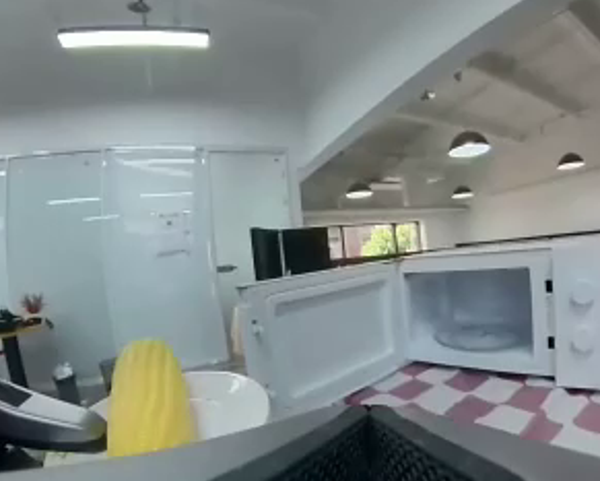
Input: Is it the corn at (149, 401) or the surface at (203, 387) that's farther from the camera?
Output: the surface at (203, 387)
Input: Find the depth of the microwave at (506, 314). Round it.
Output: around 2 feet
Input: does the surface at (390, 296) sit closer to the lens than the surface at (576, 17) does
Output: yes
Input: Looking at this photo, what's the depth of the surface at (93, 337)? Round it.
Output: around 10 feet
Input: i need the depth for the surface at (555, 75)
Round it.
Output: around 10 feet
